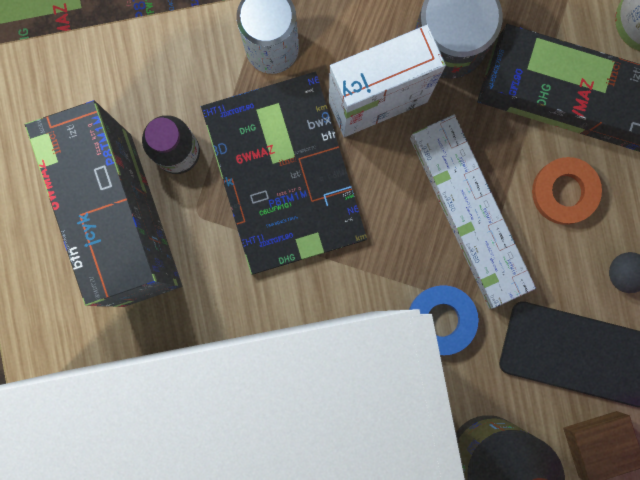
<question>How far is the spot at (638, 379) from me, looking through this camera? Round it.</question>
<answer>The spot at (638, 379) is at a depth of 1.19 m.</answer>
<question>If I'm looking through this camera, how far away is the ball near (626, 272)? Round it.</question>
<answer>From the viewpoint of this photo, the ball near (626, 272) is 1.17 m away.</answer>
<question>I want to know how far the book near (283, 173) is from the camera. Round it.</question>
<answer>The book near (283, 173) appears at a camera distance of 1.19 m.</answer>
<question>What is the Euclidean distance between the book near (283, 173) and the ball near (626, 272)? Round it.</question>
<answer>distance from the book near (283, 173) to the ball near (626, 272) is roughly 0.34 m</answer>
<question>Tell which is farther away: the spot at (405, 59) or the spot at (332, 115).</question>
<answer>Comparing the spot at (332, 115) and the spot at (405, 59), the more distant object is the spot at (332, 115).</answer>
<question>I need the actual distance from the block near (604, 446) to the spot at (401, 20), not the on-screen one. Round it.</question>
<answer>The estimated distance from the spot at (401, 20) to the block near (604, 446) is 0.46 m.</answer>
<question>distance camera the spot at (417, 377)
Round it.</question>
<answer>Looking through the camera, the spot at (417, 377) is about 0.63 m away.</answer>
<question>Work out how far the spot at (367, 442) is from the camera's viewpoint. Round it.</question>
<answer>The distance between the lens and the spot at (367, 442) is 0.62 m.</answer>
